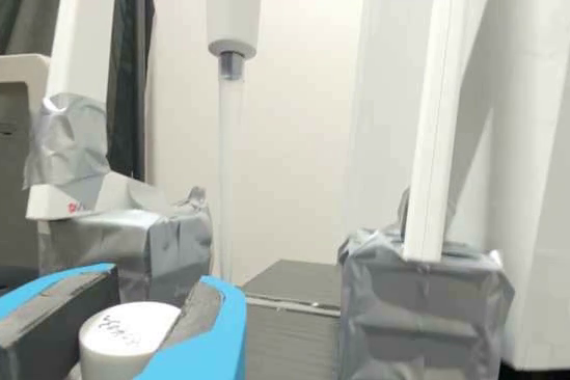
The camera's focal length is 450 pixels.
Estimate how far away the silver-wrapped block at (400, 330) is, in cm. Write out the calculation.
Actual span ≈ 8.9 cm
Edge pixels: (340, 330), (503, 332)
Apparent span = √((503 - 340)² + (332 - 330)²) = 163 px
Distance from the camera = focal length · actual span / apparent span = 450 · 8.9 / 163 = 24.6 cm
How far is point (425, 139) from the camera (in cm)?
25.1
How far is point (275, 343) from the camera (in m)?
0.411
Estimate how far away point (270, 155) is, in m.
1.249
